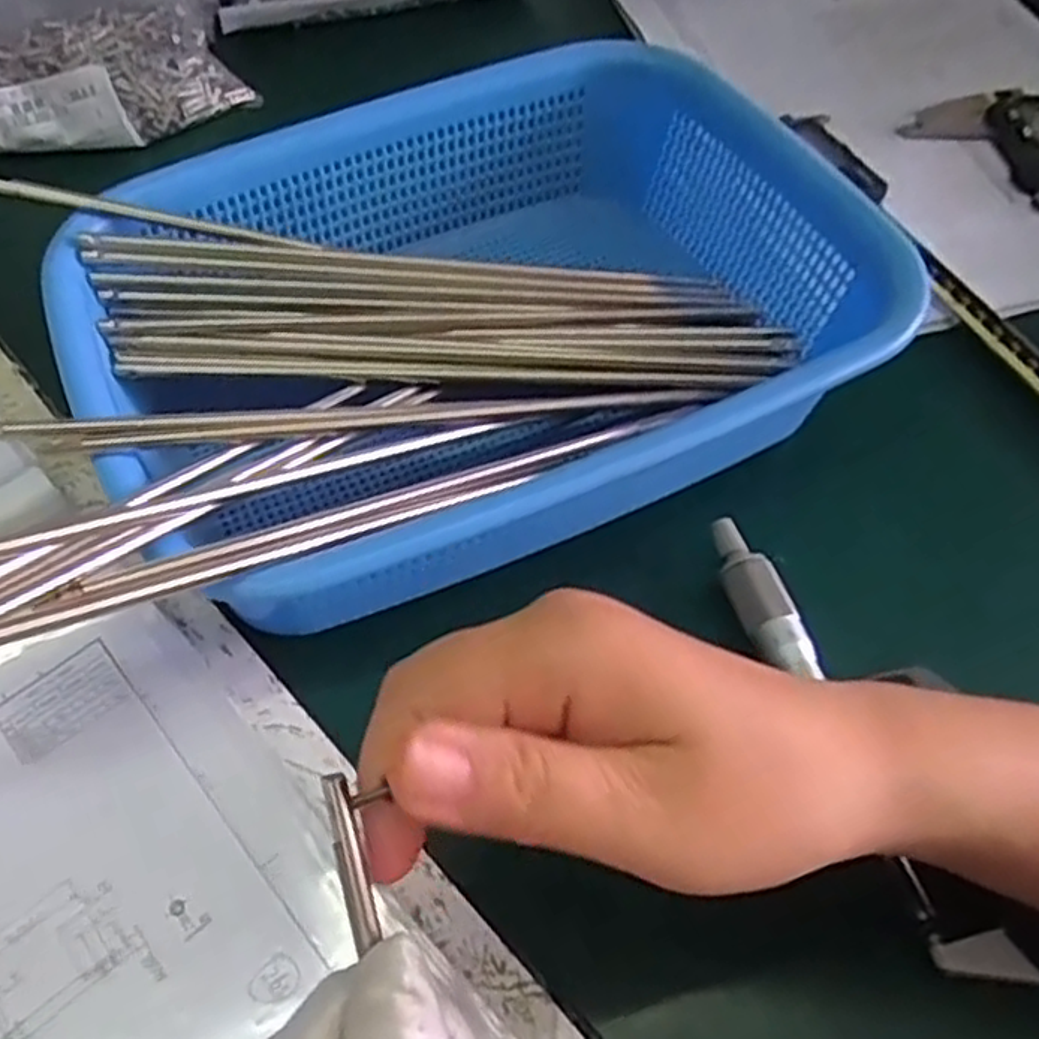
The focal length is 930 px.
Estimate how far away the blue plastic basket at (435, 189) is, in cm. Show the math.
Edge pixels: (76, 417), (804, 145)
True size ~ 30.8 cm
Size in the image = sqrt((804 - 76)**2 + (417 - 145)**2) = 777 px
Depth = focal length * true size / size in the image = 930 * 30.8 / 777 = 36.9 cm
